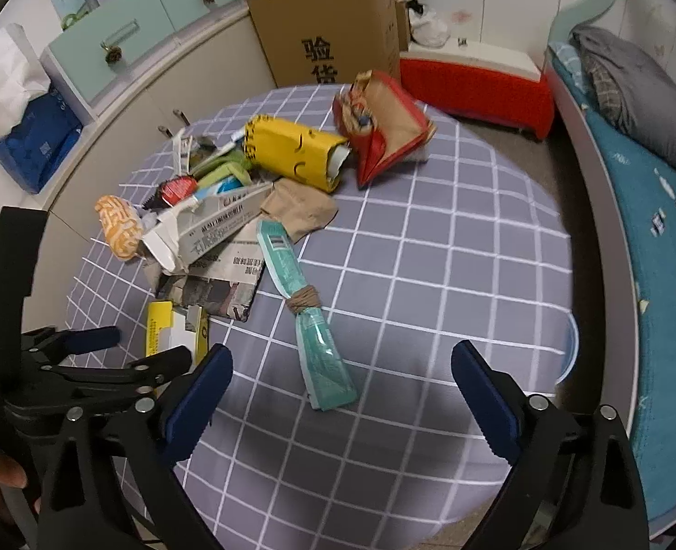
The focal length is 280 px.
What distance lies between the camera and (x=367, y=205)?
9.54 inches

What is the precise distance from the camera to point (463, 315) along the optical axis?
0.19 m

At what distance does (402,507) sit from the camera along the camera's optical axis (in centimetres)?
14.0

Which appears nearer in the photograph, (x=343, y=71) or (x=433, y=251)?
(x=433, y=251)

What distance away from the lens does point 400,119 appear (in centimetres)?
20.3

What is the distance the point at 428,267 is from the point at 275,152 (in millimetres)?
157

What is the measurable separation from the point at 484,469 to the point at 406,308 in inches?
5.22

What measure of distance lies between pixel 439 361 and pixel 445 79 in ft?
4.22

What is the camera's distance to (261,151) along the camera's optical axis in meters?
0.23

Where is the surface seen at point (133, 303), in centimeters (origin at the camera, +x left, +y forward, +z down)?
(22.4, 25.3, 3.3)

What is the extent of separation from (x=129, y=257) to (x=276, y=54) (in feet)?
3.10

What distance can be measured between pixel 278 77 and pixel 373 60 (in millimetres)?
382

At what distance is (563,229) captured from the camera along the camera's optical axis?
0.20m

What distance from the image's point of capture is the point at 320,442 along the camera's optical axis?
6.72 inches

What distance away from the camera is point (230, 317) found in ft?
0.70

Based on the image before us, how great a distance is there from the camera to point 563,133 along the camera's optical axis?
1.06 meters

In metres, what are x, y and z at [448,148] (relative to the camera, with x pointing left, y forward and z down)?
(-0.112, 0.254, -0.128)

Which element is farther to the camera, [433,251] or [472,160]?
[472,160]

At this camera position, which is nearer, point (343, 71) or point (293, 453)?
point (293, 453)

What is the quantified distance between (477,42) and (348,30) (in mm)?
844

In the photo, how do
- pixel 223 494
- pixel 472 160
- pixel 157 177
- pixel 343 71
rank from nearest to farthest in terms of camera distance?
1. pixel 223 494
2. pixel 472 160
3. pixel 157 177
4. pixel 343 71

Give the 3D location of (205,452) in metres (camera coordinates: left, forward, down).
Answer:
(0.107, 0.178, 0.143)

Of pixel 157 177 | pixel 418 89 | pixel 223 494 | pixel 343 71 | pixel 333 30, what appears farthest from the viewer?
pixel 418 89
